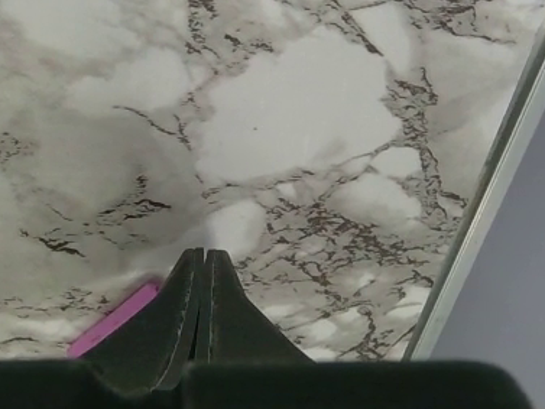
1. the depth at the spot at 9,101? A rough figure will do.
11 cm
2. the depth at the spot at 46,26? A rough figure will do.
11 cm
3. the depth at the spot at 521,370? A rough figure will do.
24 cm
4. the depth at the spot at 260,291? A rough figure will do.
17 cm
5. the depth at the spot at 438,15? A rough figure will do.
15 cm
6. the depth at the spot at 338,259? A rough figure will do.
18 cm
